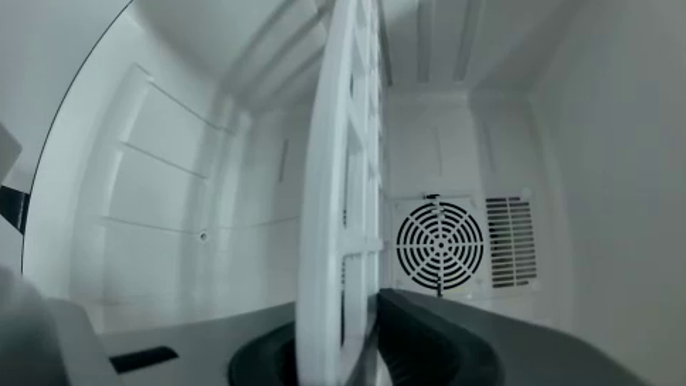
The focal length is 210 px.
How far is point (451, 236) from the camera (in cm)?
19.1
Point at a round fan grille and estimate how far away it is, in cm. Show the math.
Position in the image: (438, 241)
Edges: (408, 214), (470, 276)
Size in the image = √((470 − 408)² + (276 − 214)²) = 88 px
Physical size ≈ 8.2 cm
Depth = focal length × physical size ÷ size in the image = 210 × 8.2 ÷ 88 = 19.6 cm
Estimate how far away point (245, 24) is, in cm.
14.7
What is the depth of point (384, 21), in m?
0.15
